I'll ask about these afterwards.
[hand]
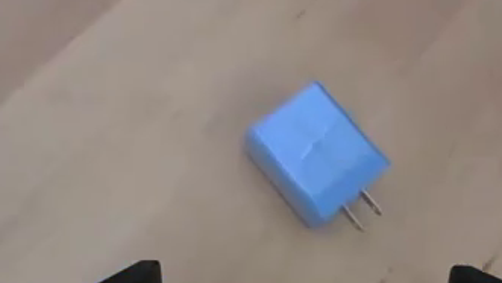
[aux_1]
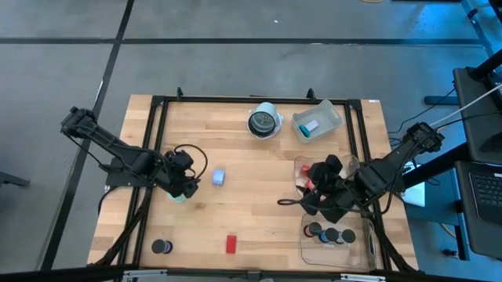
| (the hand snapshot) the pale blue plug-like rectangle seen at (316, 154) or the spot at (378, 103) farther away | The spot at (378, 103) |
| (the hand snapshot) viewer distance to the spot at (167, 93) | 26.0 centimeters |
